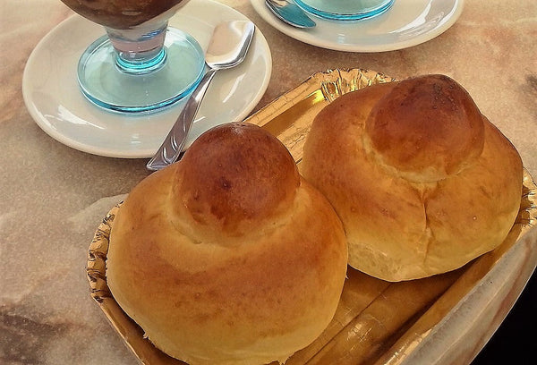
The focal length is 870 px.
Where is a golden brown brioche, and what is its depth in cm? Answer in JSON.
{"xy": [413, 177], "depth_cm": 38.4}
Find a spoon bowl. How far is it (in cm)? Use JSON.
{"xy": [216, 60], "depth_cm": 50.7}
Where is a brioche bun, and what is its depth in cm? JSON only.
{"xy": [228, 252], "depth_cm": 35.9}
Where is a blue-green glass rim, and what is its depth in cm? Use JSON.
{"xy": [137, 107], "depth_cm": 47.7}
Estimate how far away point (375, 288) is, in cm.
39.8
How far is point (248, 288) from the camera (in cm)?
35.3
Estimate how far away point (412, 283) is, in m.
0.399
